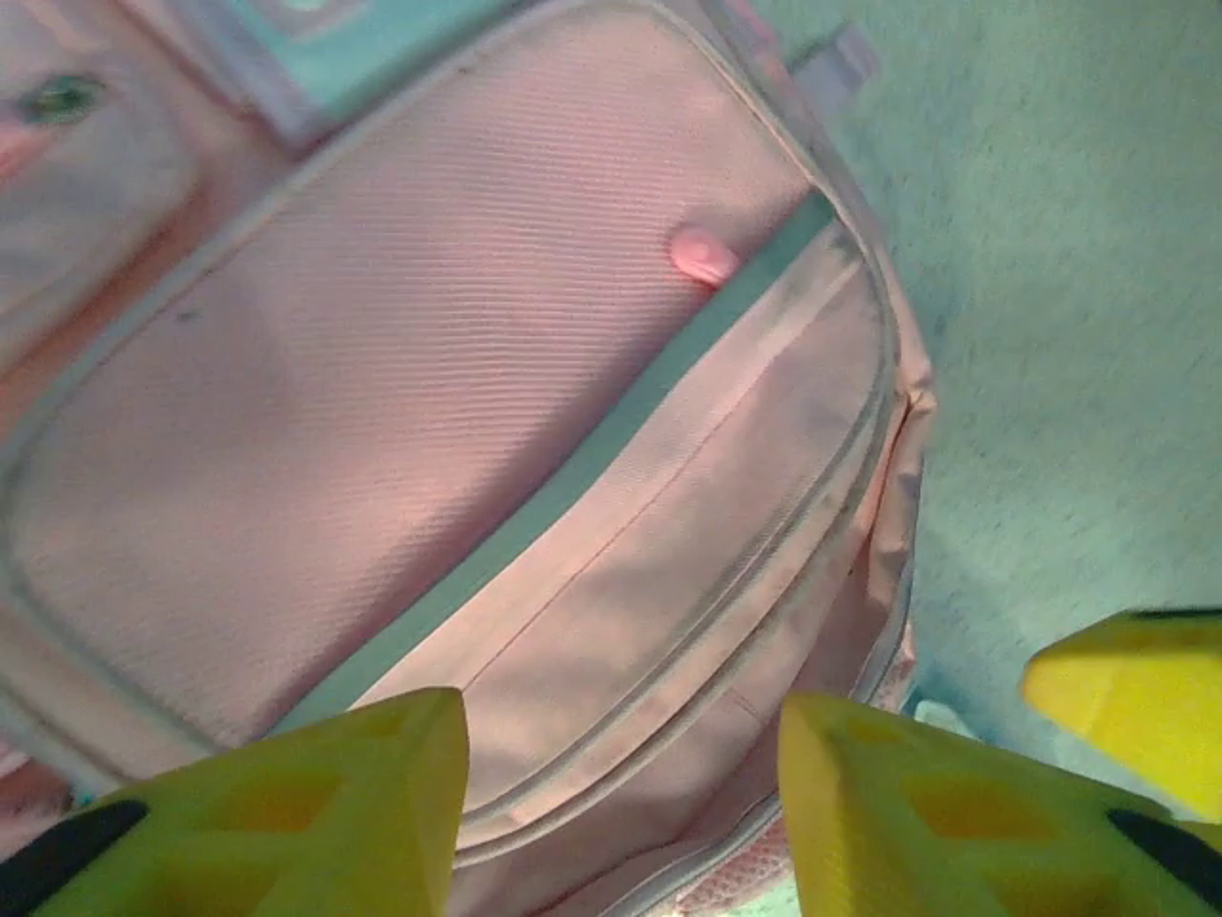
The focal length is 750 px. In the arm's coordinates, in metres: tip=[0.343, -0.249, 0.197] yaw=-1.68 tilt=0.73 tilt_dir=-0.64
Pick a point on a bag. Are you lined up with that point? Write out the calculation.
Bag: pixel (426, 430)
Spot straight below the gripper: (463, 648)
Offset right in the image ≈ -0.011 m
Offset up in the image ≈ 0.052 m
Image right, in the arm's axes = (cos(yaw), sin(yaw)) = (cos(-1.68), sin(-1.68)) = (-0.109, -0.994)
Image up, in the arm's axes = (-sin(yaw), cos(yaw)) = (0.994, -0.109)
Move = offset right × image right + offset up × image up = -0.011 × (-0.109, -0.994) + 0.052 × (0.994, -0.109) = (0.053, 0.005) m
Goal = tip + move = (0.343, -0.249) + (0.053, 0.005) = (0.396, -0.244) m
Length of the move = √(0.053² + 0.005²) = 0.053 m
Lined up (within 0.02 m)? 0.053 ≥ 0.02, so no
